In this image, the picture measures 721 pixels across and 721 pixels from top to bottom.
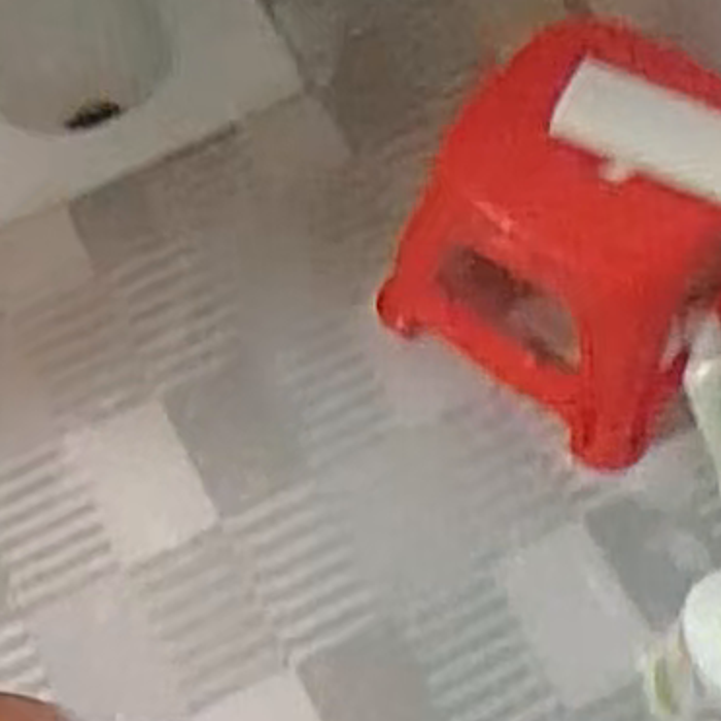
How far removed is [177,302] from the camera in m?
1.482

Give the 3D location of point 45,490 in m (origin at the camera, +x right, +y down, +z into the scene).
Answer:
(-0.305, 0.126, 1.398)

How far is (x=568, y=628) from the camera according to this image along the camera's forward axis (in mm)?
1297

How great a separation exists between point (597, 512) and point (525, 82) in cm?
40.5

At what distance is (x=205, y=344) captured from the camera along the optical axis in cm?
145.6

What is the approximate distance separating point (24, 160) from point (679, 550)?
2.640ft

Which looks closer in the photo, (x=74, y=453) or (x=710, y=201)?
(x=710, y=201)

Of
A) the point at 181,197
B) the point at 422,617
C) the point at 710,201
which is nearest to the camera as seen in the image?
the point at 710,201

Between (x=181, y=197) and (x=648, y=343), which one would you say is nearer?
(x=648, y=343)

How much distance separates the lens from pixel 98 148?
1.581 m

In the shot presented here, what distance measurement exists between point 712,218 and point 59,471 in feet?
2.144

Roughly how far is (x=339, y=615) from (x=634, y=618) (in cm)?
26.1

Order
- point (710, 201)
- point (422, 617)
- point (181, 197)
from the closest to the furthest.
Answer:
1. point (710, 201)
2. point (422, 617)
3. point (181, 197)

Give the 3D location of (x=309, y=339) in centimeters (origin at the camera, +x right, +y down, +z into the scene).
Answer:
(-5.1, -2.2, 145.5)

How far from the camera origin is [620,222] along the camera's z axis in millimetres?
1248

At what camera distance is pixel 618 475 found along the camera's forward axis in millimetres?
1373

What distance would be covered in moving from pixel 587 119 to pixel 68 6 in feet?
2.787

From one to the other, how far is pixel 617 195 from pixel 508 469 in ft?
0.984

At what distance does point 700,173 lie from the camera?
1188 millimetres

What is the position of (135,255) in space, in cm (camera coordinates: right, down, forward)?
(-23.6, -11.0, 151.3)

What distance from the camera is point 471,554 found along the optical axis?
1351 mm

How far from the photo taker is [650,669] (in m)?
1.266

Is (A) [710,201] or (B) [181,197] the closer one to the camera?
(A) [710,201]
